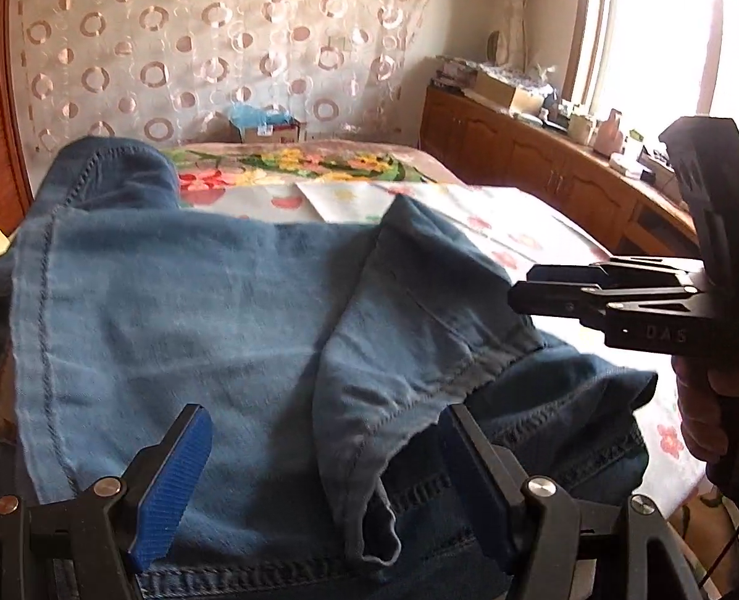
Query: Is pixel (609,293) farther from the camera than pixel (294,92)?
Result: No
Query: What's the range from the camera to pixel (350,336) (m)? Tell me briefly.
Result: About 0.20 m.
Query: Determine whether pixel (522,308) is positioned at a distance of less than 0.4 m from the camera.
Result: Yes
